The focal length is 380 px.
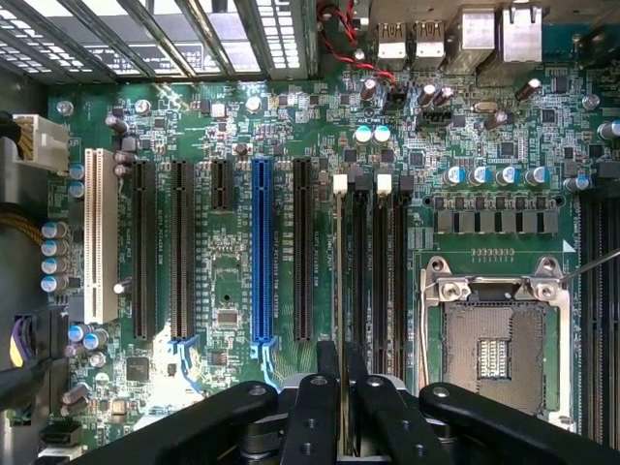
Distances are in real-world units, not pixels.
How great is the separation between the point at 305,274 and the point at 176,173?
82 mm

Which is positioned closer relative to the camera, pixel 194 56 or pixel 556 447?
pixel 556 447

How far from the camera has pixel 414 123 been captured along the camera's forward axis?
19.4cm

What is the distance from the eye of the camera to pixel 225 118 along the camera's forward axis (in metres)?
0.198

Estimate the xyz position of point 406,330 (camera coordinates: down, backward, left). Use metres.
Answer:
(0.047, -0.191, -0.049)

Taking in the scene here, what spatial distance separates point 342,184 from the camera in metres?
0.177

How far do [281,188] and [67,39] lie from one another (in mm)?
112

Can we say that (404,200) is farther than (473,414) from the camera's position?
Yes

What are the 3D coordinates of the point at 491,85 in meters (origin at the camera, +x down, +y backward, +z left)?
(-0.077, -0.191, -0.092)

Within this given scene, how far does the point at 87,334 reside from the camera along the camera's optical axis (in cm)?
19.1

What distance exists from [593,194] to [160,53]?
231 millimetres

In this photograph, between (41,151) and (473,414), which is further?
(41,151)

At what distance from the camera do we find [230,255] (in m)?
0.198

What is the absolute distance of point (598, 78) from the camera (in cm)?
19.1

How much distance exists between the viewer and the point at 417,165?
19.4 cm

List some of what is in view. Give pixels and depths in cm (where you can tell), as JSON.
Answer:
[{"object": "open CPU socket", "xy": [493, 328], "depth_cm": 19.0}, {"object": "ram", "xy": [341, 407]}]

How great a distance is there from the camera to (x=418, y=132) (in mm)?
194

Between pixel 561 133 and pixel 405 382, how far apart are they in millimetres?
149
